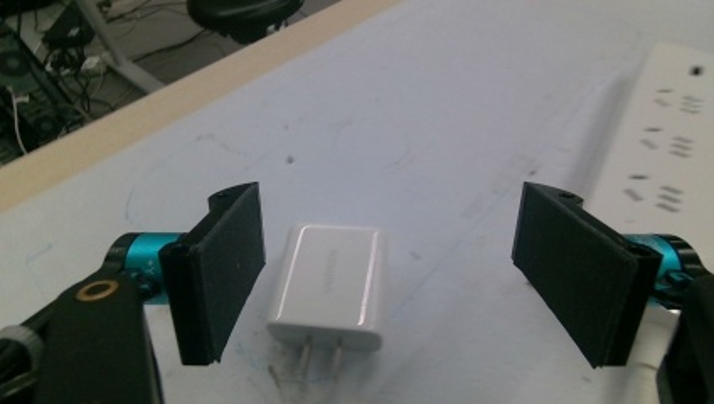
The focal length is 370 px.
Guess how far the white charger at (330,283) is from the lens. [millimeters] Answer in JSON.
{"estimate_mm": 151}

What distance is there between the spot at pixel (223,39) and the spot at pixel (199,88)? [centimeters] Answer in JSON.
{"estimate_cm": 153.1}

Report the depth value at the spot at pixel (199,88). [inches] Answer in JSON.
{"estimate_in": 11.9}

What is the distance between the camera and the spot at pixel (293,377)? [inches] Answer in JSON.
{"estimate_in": 6.1}

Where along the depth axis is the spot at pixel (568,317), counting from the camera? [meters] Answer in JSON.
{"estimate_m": 0.085}

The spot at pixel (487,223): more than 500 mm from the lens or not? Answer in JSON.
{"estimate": false}

